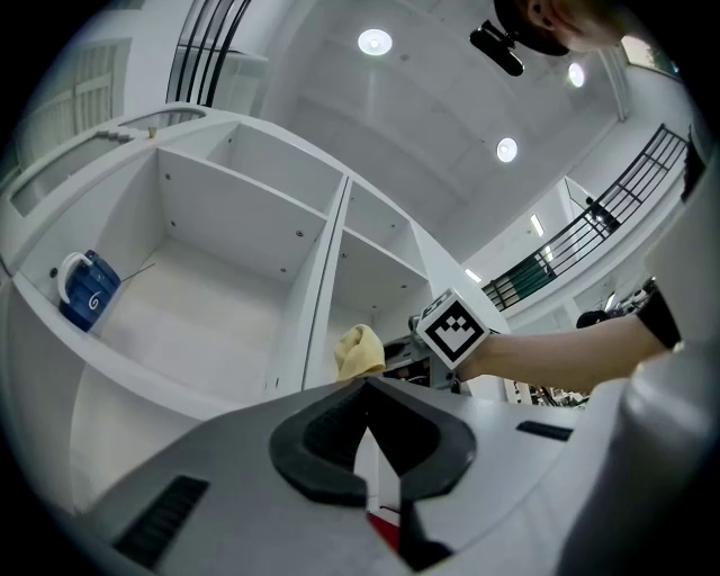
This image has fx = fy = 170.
Tell me the distance between the spot at pixel (351, 144) and the cloth near (358, 352). Give it in inches. Use a full sentence.
Answer:
The cloth near (358, 352) lies at a distance from the spot at pixel (351, 144) of about 151.4 inches.
camera to the cloth near (358, 352) distance pls
Give it in inches. Use a full sentence.
Answer:
The z-distance from the camera to the cloth near (358, 352) is 8.3 inches.
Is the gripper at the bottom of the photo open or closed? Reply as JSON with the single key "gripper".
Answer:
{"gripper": "open"}
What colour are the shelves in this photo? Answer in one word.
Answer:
White
Who's farther from the camera here, the spot at pixel (443, 270) or the spot at pixel (392, 363)? Use a full sentence.
Answer:
Between the spot at pixel (443, 270) and the spot at pixel (392, 363), the object deeper in the scene is the spot at pixel (443, 270).
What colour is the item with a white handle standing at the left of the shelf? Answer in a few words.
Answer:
Dark blue
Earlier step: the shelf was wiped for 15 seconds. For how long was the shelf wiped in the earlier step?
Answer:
The shelf was wiped for 15 seconds.
